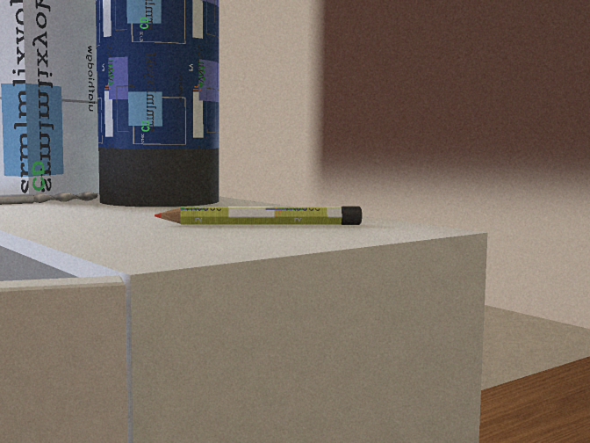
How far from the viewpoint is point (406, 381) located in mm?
366

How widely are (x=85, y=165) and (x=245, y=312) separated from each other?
34.1 cm

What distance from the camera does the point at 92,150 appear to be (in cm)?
60.4

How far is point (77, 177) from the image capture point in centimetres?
58.7

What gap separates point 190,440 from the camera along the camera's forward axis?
29.0 cm

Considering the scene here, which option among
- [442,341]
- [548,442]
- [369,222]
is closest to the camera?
[442,341]

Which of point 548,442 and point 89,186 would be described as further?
point 548,442

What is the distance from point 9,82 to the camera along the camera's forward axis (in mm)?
530

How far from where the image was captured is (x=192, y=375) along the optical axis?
288 millimetres

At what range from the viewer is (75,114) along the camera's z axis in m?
0.581

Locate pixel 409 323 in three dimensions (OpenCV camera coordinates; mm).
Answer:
(56, 49, 363)

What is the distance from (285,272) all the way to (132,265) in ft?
0.209

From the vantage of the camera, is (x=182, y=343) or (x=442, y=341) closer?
(x=182, y=343)

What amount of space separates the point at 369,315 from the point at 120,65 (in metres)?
0.267

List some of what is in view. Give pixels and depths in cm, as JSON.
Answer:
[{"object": "pencil", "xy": [263, 215], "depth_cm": 41.3}]

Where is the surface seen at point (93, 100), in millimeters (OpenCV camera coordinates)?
(-164, -98, 602)

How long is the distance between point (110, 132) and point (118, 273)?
0.857 feet

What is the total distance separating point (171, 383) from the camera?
0.926ft
